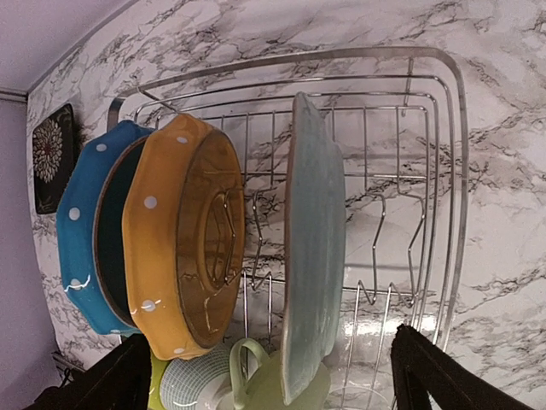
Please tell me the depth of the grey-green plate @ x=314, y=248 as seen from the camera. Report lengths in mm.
I'd say 117 mm.

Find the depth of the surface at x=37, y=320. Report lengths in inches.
Roughly 23.3 in.

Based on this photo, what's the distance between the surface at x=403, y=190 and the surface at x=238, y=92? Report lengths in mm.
It's about 210 mm.

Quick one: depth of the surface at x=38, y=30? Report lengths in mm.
It's 397 mm away.

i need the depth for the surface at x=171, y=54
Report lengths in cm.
36.2 cm, roughly.

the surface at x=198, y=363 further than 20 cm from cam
Yes

